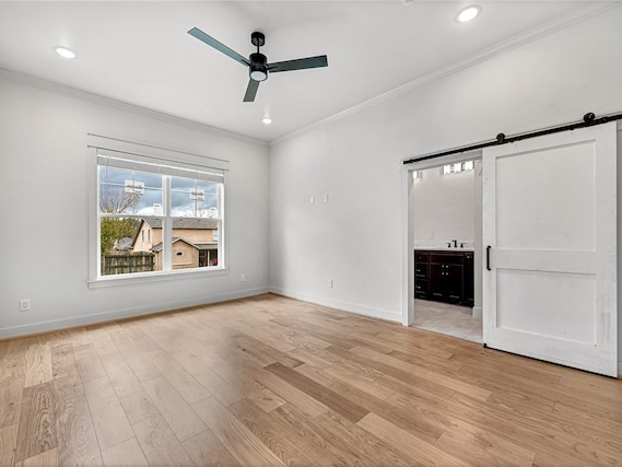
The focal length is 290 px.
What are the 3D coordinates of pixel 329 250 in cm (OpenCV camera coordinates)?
(30, 29, 472)

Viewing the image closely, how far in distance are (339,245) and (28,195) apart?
4.01 meters

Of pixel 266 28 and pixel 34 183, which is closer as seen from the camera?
pixel 266 28

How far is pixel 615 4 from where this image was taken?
2.38 meters

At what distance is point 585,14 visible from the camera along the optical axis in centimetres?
249

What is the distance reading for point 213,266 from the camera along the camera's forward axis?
204 inches

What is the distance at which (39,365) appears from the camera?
258 cm

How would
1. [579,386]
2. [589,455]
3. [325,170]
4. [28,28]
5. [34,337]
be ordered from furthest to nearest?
[325,170] → [34,337] → [28,28] → [579,386] → [589,455]

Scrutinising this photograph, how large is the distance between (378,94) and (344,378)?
3.48 meters

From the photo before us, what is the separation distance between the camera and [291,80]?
352cm

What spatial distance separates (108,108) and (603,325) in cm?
595

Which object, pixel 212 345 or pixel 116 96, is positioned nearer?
pixel 212 345

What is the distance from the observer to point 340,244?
4550 mm

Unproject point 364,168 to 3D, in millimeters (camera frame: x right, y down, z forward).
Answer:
(776, -935, 4208)

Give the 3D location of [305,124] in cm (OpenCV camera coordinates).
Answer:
(-9, -186, 493)

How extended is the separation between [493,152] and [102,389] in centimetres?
403

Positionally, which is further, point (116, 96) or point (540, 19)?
point (116, 96)

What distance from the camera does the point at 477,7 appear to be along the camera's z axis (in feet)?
7.94

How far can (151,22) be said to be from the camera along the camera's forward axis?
255cm

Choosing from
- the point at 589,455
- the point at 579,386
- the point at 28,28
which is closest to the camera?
the point at 589,455

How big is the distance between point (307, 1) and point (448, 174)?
432 centimetres

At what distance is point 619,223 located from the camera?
7.74 ft

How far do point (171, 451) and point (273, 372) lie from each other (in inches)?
39.4
